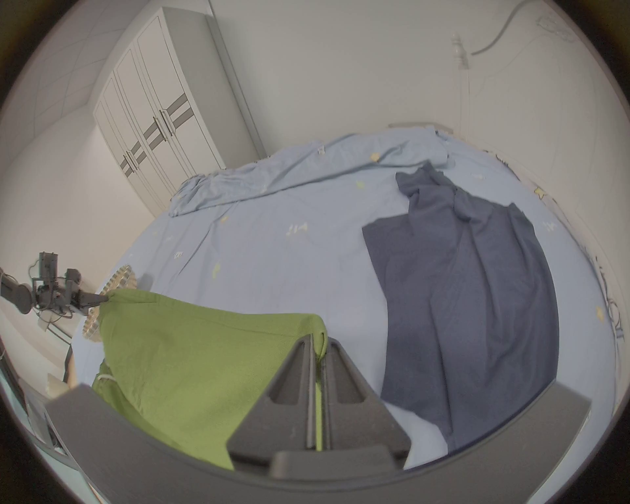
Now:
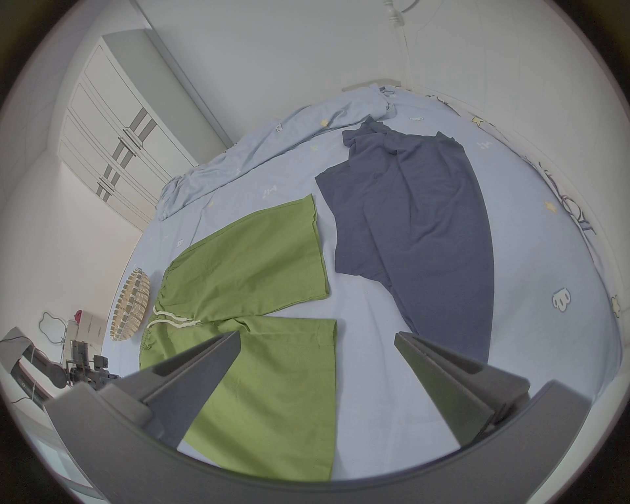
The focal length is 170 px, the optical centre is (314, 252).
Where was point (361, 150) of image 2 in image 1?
[425, 205]
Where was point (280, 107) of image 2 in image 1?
[322, 130]
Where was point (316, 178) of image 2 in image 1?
[363, 230]
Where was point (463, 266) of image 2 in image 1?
[528, 405]
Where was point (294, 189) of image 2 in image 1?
[331, 236]
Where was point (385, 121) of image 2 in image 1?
[445, 171]
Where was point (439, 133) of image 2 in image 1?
[513, 205]
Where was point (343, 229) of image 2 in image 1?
[398, 328]
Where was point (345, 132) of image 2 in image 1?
[399, 174]
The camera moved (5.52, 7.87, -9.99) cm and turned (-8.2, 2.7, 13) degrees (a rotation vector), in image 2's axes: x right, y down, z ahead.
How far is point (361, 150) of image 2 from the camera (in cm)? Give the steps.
Match in image 1: (425, 205)
Lens distortion: too large to triangulate
Estimated depth ~ 37.8 cm
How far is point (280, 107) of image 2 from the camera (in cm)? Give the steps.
Match in image 1: (322, 130)
Lens distortion: too large to triangulate
Estimated depth ~ 118.3 cm
